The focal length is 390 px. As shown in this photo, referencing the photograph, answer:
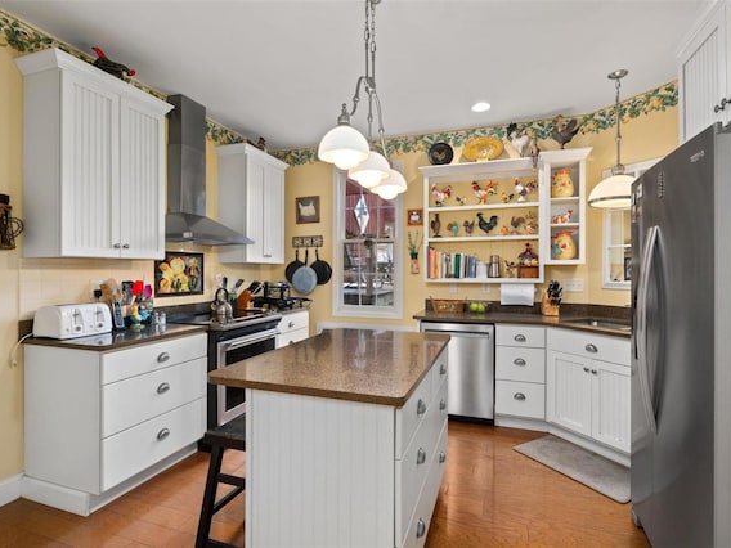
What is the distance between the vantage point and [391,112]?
345cm

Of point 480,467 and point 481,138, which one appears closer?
point 480,467

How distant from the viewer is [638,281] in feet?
6.14

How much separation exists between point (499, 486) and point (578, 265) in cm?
211

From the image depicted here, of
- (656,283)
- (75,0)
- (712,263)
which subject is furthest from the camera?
(75,0)

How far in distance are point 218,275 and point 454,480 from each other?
2725 millimetres

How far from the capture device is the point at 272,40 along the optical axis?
239 cm

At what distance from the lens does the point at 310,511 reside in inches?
54.8

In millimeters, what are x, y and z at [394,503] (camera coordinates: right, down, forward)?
(96, 759, 1295)

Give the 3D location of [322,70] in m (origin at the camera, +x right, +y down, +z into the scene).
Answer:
(-0.30, -1.42, 2.72)

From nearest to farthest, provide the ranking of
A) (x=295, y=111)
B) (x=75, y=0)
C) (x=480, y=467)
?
(x=75, y=0)
(x=480, y=467)
(x=295, y=111)

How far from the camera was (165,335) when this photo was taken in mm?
2442

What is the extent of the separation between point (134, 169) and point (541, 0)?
263 cm

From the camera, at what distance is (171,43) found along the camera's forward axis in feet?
7.93

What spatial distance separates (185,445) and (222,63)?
8.52ft

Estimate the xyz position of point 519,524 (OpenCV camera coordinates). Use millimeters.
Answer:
(806, 1312, 2051)

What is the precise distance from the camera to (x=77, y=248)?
2.27m

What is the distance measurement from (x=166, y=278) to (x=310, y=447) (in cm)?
244

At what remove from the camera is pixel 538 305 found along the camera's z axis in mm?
3663

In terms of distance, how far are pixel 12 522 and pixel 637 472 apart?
3.18 m

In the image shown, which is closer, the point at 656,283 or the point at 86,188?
the point at 656,283

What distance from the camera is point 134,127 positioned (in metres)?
2.62

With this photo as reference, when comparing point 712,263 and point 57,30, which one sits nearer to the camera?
point 712,263
